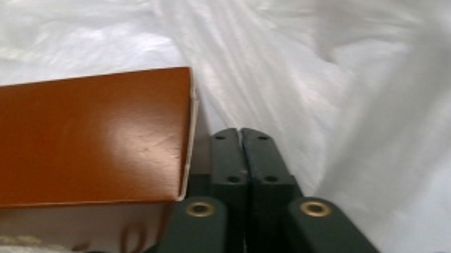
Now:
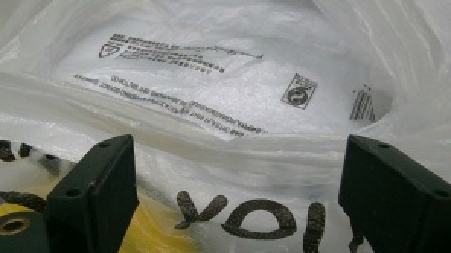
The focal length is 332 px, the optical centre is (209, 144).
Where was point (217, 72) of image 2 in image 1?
hidden
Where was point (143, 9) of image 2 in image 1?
out of view
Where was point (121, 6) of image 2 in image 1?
out of view
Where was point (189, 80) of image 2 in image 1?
hidden
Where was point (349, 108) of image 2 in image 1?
hidden
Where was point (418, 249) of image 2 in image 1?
on the gripper
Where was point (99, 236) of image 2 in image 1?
on the gripper
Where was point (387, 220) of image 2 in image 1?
on the gripper
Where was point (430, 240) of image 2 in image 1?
on the gripper
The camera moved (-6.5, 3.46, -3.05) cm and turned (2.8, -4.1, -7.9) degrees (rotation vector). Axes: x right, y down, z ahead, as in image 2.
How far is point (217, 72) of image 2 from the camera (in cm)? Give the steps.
Same point in image 1: hidden, so can't triangulate
Depth by eye: about 20.6 cm
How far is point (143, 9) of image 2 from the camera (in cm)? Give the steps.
Same point in image 1: out of view, so can't triangulate
Depth by eye: about 27.0 cm
